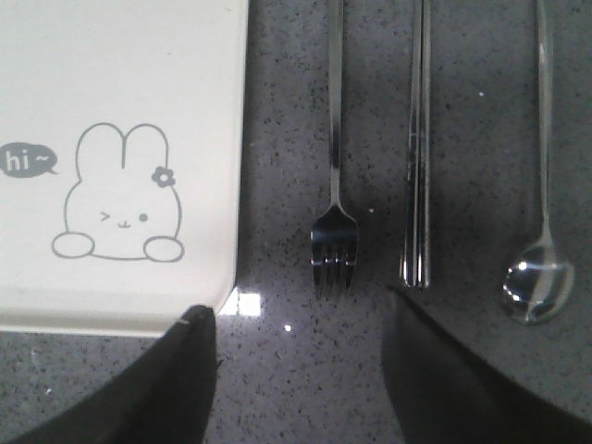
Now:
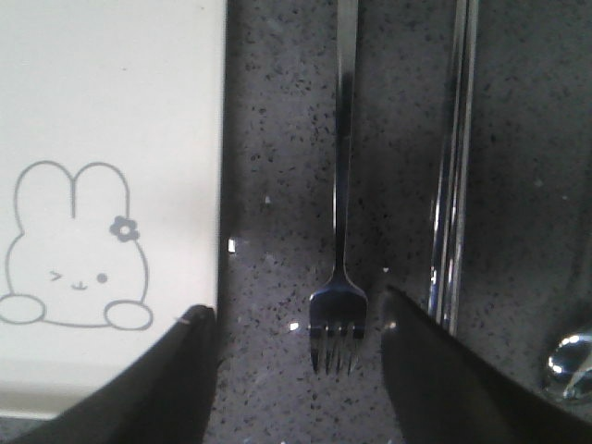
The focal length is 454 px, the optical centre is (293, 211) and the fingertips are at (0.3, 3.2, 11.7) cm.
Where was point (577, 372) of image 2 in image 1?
[531, 301]
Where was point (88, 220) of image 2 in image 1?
[134, 170]
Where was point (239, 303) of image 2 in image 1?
[253, 240]
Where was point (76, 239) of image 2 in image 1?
[123, 185]
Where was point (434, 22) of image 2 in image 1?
[399, 22]
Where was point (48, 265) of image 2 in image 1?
[99, 207]
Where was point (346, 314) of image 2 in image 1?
[341, 244]
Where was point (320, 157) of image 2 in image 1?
[317, 121]
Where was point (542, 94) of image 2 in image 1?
[481, 74]
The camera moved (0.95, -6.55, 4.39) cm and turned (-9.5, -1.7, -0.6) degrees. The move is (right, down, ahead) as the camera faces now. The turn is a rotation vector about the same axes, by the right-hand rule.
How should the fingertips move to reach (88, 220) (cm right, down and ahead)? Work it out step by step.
In image 1: (134, 170)
Lens distortion: small
Corrected for the turn = (134, 170) rotated by (9.5, 1.7, 0.6) degrees = (145, 91)
Parallax in y = 91 - 220 = -129 px
Pixels from centre = 91 - 211 = -120 px
Depth = (focal length * move down - pixels from centre * move ahead) / parallax = (454 * (-6.55) - (-120) * 4.39) / (-129) = (-2973.7 - (-526.8)) / (-129) = -2446.9 / (-129) = 19.0 cm
Right of the camera = (x - centre x) * depth / focal length = (88 - 293) * 19.0 / 454 = -8.6 cm
Down from the camera = (y - centre y) * depth / focal length = (220 - 211) * 19.0 / 454 = 0.4 cm
Offset = (right, down, depth) - fingertips = (-8.6, 0.4, 19.0) - (0.3, 3.2, 11.7) = (-8.9, -2.8, 7.3) cm
Would the fingertips close on that exact spot? no
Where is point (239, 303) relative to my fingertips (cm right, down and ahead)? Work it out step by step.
In image 1: (253, 240)
Lens distortion: small
Corrected for the turn = (253, 240) rotated by (9.5, 1.7, 0.6) degrees = (267, 164)
Parallax in y = 164 - 303 = -139 px
Pixels from centre = 164 - 211 = -47 px
Depth = (focal length * move down - pixels from centre * move ahead) / parallax = (454 * (-6.55) - (-47) * 4.39) / (-139) = (-2973.7 - (-206.33)) / (-139) = -2767.37 / (-139) = 19.9 cm
Right of the camera = (x - centre x) * depth / focal length = (239 - 293) * 19.9 / 454 = -2.4 cm
Down from the camera = (y - centre y) * depth / focal length = (303 - 211) * 19.9 / 454 = 4.0 cm
Offset = (right, down, depth) - fingertips = (-2.4, 4.0, 19.9) - (0.3, 3.2, 11.7) = (-2.7, 0.8, 8.2) cm
Would the fingertips close on that exact spot? no
